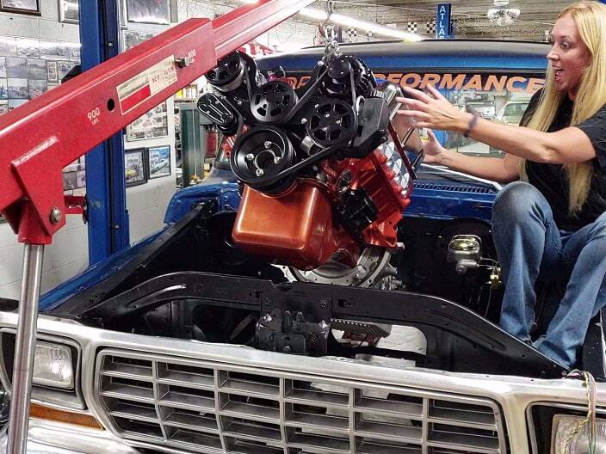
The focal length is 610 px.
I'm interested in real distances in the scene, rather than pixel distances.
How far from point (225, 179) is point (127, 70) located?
1.56 meters

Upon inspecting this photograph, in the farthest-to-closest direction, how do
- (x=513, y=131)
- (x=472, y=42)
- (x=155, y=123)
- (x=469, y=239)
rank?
1. (x=155, y=123)
2. (x=472, y=42)
3. (x=469, y=239)
4. (x=513, y=131)

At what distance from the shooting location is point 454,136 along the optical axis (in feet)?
8.16

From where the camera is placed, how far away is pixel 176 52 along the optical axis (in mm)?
1173

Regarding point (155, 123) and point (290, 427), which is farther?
point (155, 123)

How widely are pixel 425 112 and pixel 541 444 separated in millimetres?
851

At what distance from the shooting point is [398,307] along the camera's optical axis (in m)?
1.51

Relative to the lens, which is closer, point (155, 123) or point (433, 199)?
point (433, 199)

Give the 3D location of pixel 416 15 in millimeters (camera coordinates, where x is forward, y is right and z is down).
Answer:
(17353, 3227, -6022)

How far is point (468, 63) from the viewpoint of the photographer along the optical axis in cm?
244

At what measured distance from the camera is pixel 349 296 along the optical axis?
1548 mm

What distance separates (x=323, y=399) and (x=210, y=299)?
44cm

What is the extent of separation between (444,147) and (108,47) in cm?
150

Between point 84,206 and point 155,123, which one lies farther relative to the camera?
point 155,123

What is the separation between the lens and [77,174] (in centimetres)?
394

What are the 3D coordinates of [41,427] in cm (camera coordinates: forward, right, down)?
(168, -71, 55)

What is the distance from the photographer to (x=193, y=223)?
2.28 m

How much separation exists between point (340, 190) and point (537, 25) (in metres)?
19.7

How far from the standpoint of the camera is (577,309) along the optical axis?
158 centimetres

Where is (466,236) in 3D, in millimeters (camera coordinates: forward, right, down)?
(2134, 573, 35)

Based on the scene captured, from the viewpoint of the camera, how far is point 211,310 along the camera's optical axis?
2.05m

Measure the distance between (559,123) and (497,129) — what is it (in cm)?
46

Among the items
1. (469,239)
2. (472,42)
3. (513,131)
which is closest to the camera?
(513,131)
